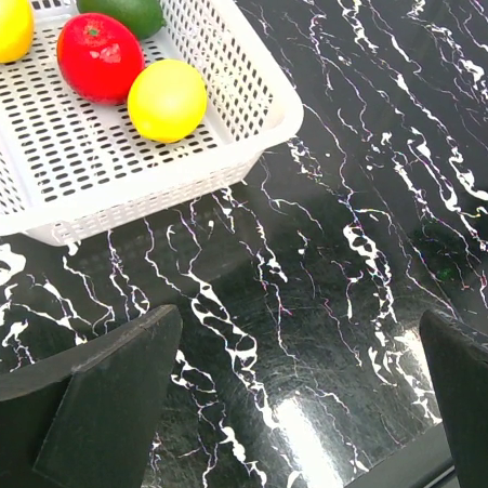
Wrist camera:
Farther from the gripper's fingertips: the red fruit seen at <101, 58> or the green fruit seen at <139, 22>?

the green fruit

Is the claw currently positioned right of the yellow fruit seen at <168, 96>? Yes or no?

yes

Toward the green fruit seen at <139, 22> in the image: is the yellow fruit seen at <168, 96> moved up or down?

up

If the gripper moves 4.7 inches straight forward, do its fingertips overshoot the position level with the yellow fruit seen at <168, 96>? Yes or no?

no

